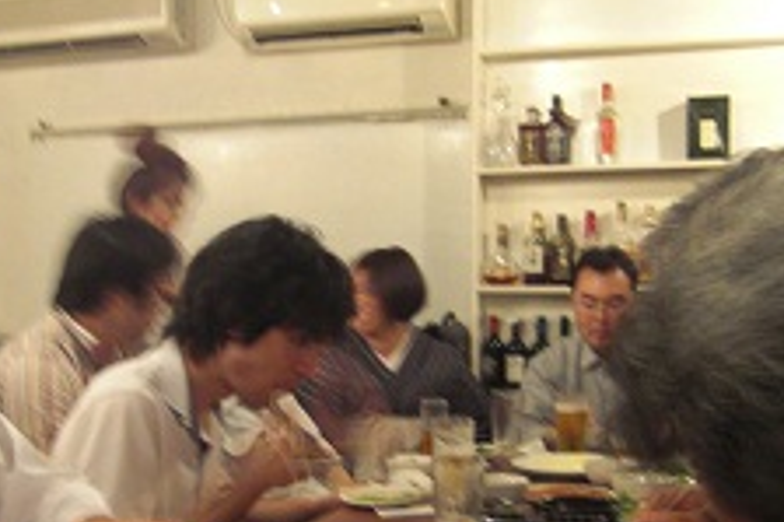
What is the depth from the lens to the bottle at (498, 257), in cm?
442.0
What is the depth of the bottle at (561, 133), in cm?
433.5
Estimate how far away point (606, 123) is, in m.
4.244
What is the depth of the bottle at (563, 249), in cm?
420.5
